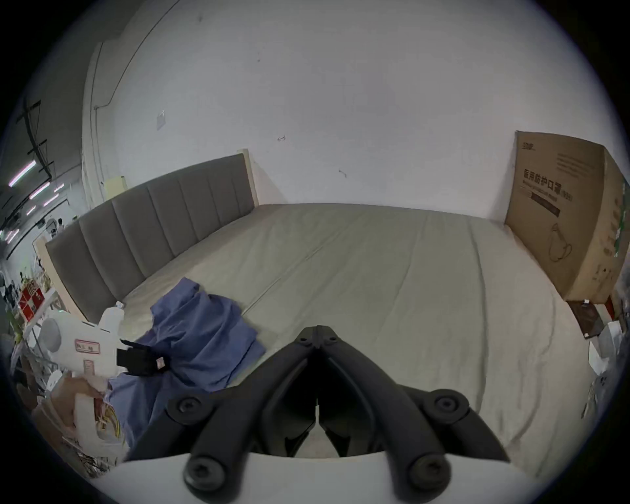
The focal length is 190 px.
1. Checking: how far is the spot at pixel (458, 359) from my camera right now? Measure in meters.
It's about 0.222 m away.
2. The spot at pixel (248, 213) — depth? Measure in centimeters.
Depth: 109.3 cm.
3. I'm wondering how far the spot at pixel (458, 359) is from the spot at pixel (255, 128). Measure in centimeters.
Just about 131.0 cm.
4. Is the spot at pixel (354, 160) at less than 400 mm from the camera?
no
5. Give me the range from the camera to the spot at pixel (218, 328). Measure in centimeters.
The camera is 34.3 cm from the spot at pixel (218, 328).
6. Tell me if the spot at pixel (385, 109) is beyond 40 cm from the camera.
yes
